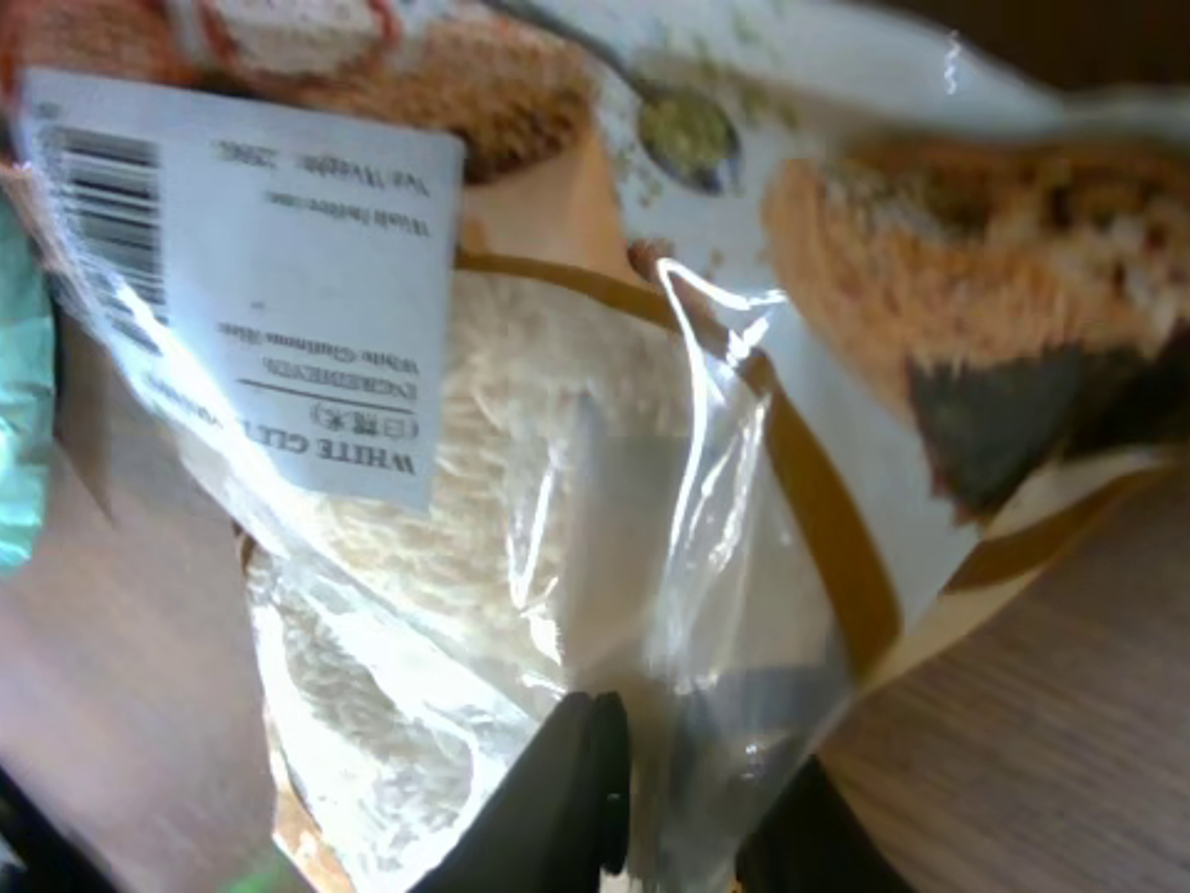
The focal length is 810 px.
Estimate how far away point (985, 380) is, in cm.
8.4
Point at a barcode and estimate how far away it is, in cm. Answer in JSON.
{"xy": [107, 194], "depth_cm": 9.6}
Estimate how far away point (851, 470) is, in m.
0.094
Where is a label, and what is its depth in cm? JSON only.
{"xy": [256, 219], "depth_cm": 9.5}
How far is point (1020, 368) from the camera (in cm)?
8.1
